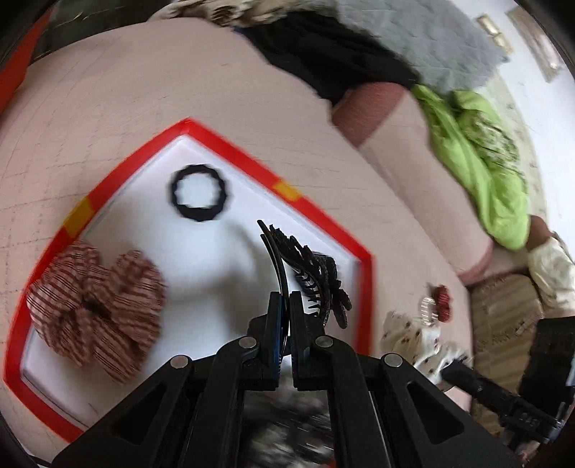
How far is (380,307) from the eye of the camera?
27.3 centimetres

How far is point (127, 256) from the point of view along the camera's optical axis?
0.10 metres

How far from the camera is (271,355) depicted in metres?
0.07

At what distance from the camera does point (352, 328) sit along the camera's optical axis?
214 millimetres

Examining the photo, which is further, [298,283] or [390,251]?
[390,251]

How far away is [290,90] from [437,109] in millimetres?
387

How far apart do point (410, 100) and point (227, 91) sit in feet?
1.54

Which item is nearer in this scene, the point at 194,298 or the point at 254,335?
the point at 254,335

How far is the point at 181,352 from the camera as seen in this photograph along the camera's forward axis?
119mm

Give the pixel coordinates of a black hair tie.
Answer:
(199, 196)

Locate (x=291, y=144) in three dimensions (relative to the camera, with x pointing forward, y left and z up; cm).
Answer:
(30.4, -0.8, 14.3)

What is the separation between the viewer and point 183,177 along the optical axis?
0.548ft

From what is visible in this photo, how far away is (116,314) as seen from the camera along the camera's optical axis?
3.21 inches

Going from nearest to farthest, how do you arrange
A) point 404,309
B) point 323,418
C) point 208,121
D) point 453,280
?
point 323,418 < point 208,121 < point 404,309 < point 453,280

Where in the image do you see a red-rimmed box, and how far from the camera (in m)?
(319, 217), 0.231 m

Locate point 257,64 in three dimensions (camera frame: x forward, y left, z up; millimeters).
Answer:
(351, 59, 367)

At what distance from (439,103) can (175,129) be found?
64.3 cm

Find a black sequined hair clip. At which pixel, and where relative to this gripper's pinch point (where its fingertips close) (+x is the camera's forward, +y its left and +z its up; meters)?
(316,273), offset (0.012, -0.020, 0.014)

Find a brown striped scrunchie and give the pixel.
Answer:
(96, 309)

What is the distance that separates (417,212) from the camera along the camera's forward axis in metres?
0.55

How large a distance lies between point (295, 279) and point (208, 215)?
9.4 centimetres
